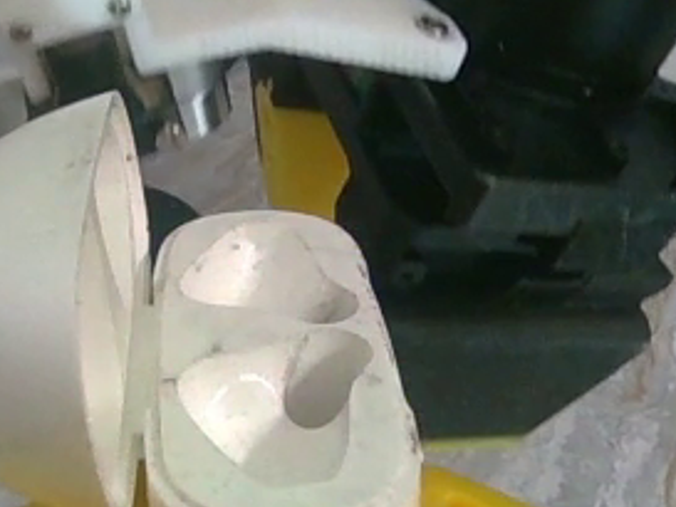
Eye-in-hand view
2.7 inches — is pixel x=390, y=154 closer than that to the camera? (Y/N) N
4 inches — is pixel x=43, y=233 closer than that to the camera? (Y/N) Y
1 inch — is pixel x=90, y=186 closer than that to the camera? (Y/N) N
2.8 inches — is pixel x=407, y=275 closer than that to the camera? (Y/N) N
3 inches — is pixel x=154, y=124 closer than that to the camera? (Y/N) N
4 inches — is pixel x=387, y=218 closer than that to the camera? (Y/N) N
